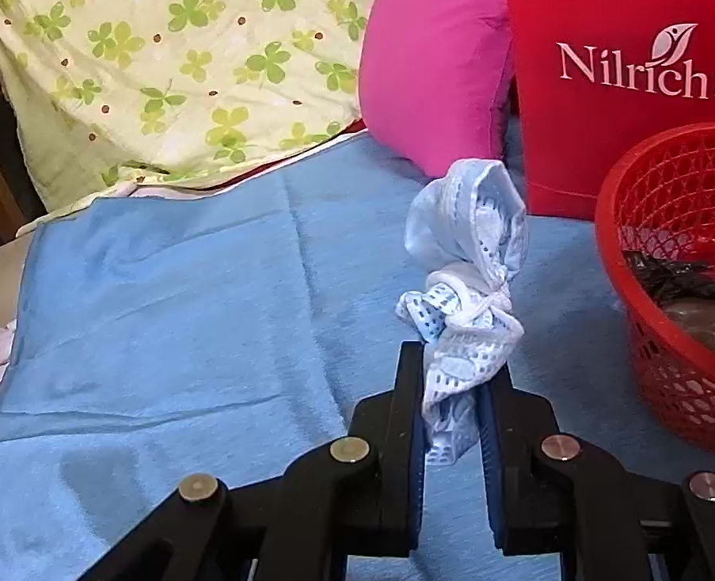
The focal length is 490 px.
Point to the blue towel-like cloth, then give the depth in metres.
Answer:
(192, 321), 0.540 metres

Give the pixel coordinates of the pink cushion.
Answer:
[438,60]

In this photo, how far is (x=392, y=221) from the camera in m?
0.56

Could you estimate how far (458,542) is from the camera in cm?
26.6

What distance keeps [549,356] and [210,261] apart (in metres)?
0.46

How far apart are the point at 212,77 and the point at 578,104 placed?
84.9 cm

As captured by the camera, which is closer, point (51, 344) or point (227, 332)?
point (227, 332)

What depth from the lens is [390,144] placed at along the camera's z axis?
2.226ft

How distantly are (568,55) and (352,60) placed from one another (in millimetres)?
717

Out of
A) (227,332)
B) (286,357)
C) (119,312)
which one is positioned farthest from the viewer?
(119,312)

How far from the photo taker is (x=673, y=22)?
0.25m

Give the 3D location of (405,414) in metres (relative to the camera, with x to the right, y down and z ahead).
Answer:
(0.009, 0.024, 0.093)

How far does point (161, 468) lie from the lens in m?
0.39

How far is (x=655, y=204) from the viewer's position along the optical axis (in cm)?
29.0

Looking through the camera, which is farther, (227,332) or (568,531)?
(227,332)

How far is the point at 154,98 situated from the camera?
924 mm

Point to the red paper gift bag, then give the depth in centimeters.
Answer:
(691, 5), 22.8 centimeters

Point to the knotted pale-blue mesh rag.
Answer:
(465, 266)

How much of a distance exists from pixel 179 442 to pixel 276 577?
391 mm

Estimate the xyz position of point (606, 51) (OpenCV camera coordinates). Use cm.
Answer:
(18.7, -18.1, 30.1)

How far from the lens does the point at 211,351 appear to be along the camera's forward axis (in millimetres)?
488
